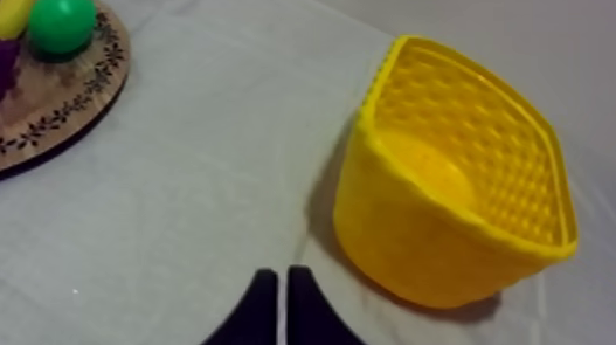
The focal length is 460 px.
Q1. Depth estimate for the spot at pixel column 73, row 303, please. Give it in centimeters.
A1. 23.4 centimeters.

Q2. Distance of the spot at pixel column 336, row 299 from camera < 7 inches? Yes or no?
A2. No.

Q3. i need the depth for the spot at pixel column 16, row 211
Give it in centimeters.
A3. 25.6 centimeters.

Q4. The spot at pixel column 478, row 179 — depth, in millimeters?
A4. 431 millimeters.

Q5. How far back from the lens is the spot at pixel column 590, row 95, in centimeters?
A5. 58.8 centimeters.

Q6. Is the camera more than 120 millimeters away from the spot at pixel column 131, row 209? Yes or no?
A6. Yes.

